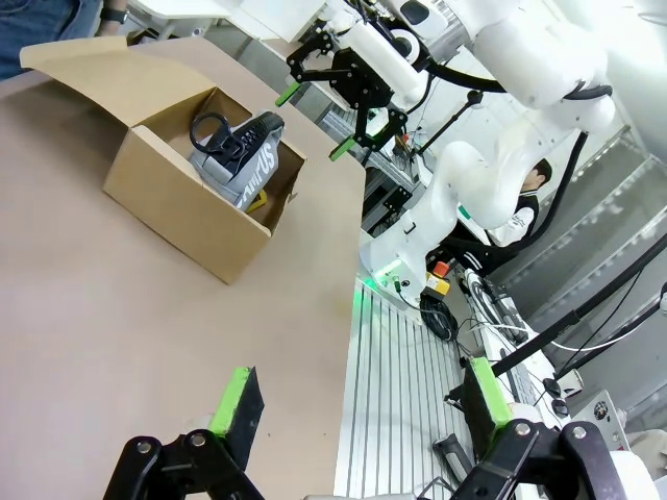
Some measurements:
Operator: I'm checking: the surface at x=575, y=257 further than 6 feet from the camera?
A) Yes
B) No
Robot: A
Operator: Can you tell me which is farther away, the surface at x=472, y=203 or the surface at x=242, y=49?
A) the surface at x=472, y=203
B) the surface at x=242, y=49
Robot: B
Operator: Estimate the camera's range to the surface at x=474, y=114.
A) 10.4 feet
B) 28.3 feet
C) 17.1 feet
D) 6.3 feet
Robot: A
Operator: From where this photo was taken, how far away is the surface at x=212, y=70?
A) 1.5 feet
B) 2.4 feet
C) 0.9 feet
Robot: B
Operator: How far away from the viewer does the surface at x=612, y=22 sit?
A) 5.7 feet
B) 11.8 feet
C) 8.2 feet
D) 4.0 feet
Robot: A
